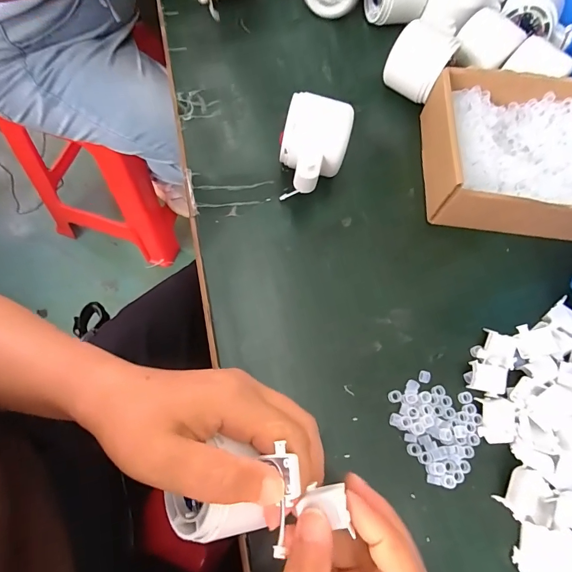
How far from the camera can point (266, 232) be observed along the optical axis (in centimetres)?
32.9

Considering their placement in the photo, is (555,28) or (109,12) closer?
(555,28)

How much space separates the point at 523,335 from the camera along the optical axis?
299mm

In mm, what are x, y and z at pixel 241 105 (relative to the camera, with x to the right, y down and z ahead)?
(-43, -174, 384)

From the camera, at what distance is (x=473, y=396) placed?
0.284m

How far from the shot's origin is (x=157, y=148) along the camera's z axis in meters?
0.630

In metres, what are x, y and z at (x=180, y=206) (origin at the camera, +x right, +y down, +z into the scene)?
(-0.280, -0.207, 1.026)

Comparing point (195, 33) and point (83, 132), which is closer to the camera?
point (195, 33)

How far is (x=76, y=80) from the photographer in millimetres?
583

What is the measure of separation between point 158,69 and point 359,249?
501 millimetres

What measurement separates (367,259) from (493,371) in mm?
133

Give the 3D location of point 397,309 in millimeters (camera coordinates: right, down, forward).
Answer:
(93, 20, 313)

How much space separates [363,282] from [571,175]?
0.215 metres

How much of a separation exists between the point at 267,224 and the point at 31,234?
1.070 meters

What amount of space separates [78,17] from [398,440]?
701 millimetres

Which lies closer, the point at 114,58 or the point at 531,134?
the point at 531,134

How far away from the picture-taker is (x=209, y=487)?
6.54 inches

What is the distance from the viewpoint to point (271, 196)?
0.343 metres

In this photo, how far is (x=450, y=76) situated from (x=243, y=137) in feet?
0.642

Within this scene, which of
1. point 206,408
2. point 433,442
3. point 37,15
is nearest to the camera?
point 206,408

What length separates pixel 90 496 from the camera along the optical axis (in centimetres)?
45.0

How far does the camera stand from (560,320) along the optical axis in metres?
0.309

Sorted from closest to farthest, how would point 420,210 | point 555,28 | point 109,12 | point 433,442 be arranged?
point 433,442
point 420,210
point 555,28
point 109,12
